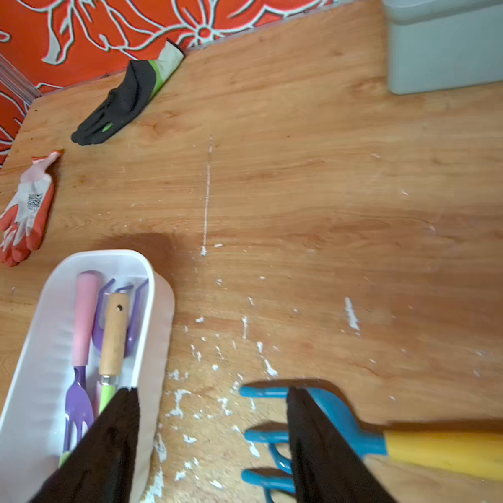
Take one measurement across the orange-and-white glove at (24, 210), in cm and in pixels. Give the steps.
Physical span: about 20.3 cm
Opposite edges: (11, 266), (37, 158)
Span in pixels = sqrt((37 - 11)^2 + (266 - 158)^2) = 111 px
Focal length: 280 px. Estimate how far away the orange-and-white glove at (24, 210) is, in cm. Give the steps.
Distance from the camera = focal length * physical span / span in pixels = 280 * 20.3 / 111 = 51.2 cm
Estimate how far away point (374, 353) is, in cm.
24.3
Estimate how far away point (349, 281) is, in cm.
27.1
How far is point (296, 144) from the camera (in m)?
0.35
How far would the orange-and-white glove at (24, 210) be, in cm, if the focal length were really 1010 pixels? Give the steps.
Distance from the camera = focal length * physical span / span in pixels = 1010 * 20.3 / 111 = 184.7 cm
